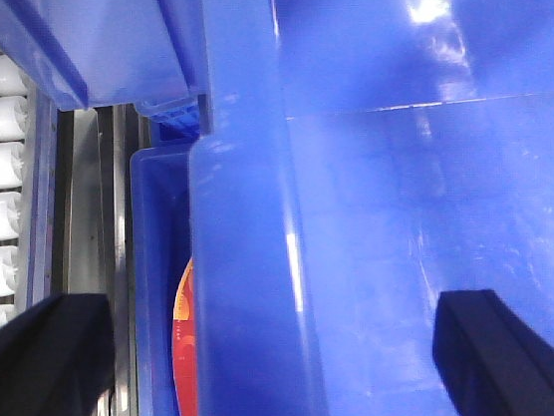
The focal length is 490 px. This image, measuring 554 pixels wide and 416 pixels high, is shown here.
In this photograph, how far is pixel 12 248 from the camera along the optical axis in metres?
0.312

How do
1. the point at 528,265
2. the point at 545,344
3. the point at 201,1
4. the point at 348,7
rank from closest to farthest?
the point at 545,344 < the point at 201,1 < the point at 348,7 < the point at 528,265

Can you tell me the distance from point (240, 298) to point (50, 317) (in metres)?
0.037

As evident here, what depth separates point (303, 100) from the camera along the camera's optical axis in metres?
0.285

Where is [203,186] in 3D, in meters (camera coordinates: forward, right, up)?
(0.108, -0.016, 0.005)

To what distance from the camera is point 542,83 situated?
0.994ft

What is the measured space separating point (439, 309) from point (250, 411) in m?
0.045

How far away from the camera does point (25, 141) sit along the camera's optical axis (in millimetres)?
344

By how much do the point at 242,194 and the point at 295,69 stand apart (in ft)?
0.552

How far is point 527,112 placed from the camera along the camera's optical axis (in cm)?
30.9

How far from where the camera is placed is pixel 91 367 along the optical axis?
0.101m

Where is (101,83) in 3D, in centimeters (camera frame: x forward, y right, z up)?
(26.2, -9.4, 6.7)

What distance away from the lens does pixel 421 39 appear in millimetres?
254

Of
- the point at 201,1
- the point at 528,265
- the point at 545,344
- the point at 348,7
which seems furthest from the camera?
the point at 528,265

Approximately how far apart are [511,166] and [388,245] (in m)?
0.092

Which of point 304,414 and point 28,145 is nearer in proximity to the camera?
point 304,414

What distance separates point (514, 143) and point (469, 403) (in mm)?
249

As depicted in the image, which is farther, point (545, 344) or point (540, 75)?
point (540, 75)

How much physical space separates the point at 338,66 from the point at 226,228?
0.588 feet

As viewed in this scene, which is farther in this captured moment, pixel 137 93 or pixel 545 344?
pixel 137 93

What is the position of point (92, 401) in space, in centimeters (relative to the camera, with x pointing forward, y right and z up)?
(10.6, -3.9, -4.0)

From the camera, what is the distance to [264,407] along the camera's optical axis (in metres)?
0.093

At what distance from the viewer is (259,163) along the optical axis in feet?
0.359
